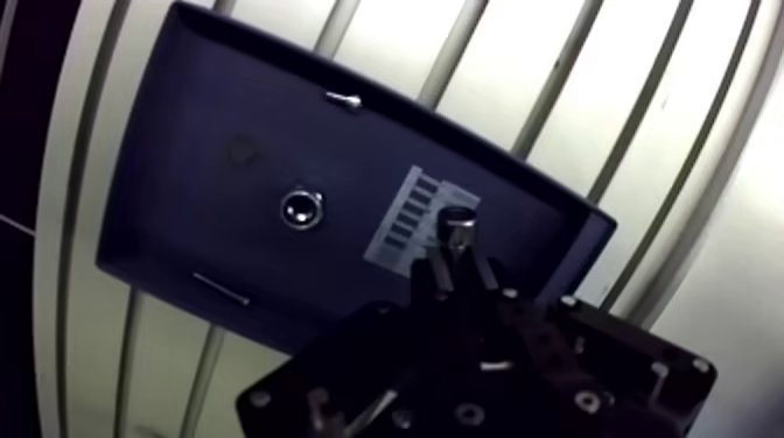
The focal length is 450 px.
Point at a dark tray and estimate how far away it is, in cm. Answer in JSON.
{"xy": [198, 152], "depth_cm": 18.8}
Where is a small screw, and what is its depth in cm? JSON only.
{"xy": [342, 100], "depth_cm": 18.0}
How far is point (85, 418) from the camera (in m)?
0.26
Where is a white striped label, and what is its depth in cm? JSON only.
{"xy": [403, 216], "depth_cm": 20.3}
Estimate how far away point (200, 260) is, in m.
0.21
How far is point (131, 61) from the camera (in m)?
0.18
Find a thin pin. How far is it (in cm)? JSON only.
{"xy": [221, 288], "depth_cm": 21.0}
